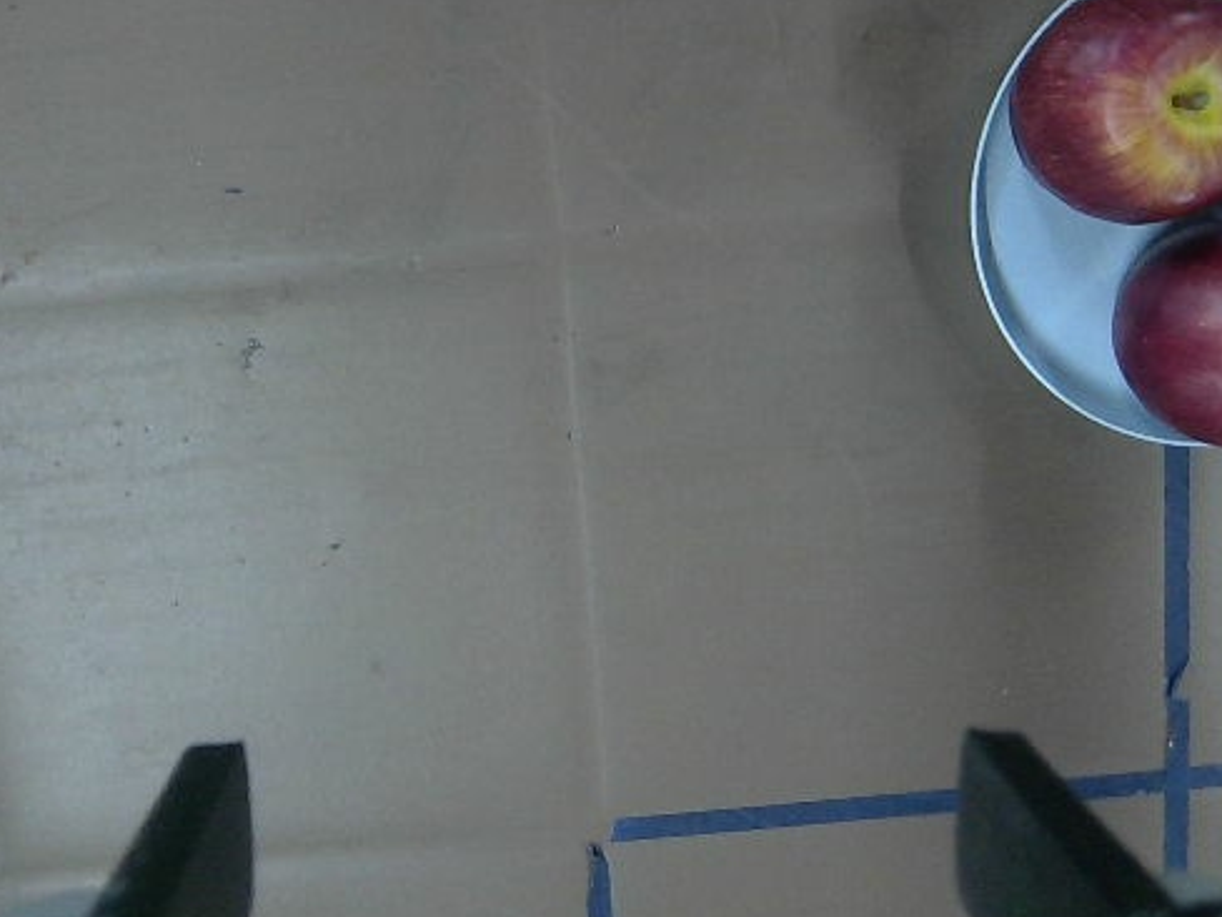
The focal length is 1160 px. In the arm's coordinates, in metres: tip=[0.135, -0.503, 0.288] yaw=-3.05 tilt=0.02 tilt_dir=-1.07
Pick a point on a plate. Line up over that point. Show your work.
Plate: pixel (1052, 264)
Spot straight below the gripper: (550, 439)
Error right in the picture ≈ 0.189 m
Error up in the picture ≈ 0.064 m
Picture right, in the arm's axes = (cos(yaw), sin(yaw)) = (cos(-3.05), sin(-3.05)) = (-0.996, -0.091)
Picture up, in the arm's axes = (-sin(yaw), cos(yaw)) = (0.091, -0.996)
Move = error right × picture right + error up × picture up = 0.189 × (-0.996, -0.091) + 0.064 × (0.091, -0.996) = (-0.182, -0.081) m
New position = tip + move = (0.135, -0.503) + (-0.182, -0.081) = (-0.047, -0.584) m
Length of the move = √((-0.182)² + (-0.081)²) = 0.199 m
Lined up before moving (within 0.02 m)? 0.199 ≥ 0.02, so no
